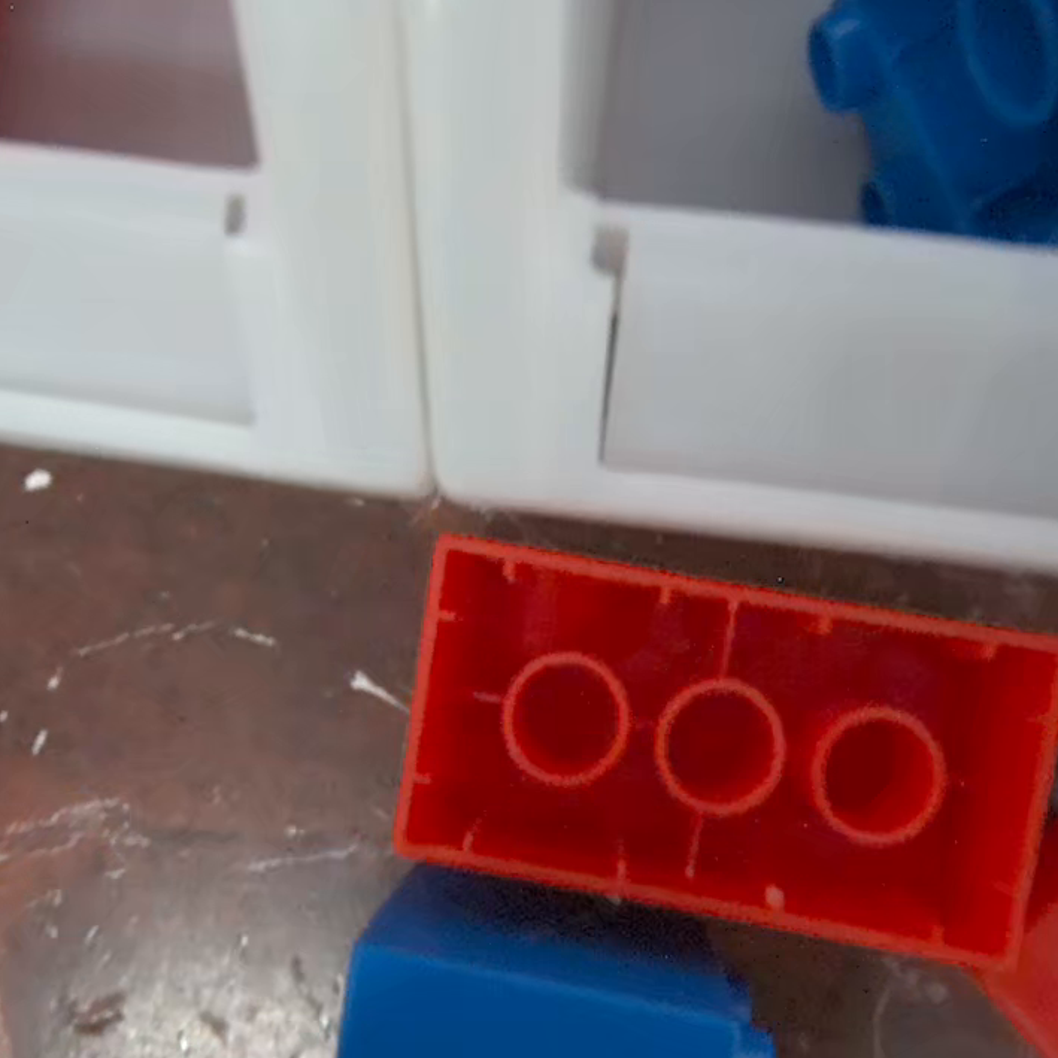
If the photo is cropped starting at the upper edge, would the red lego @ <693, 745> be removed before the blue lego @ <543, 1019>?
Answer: yes
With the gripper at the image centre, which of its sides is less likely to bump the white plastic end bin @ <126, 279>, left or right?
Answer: right
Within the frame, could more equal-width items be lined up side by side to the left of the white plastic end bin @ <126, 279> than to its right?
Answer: no
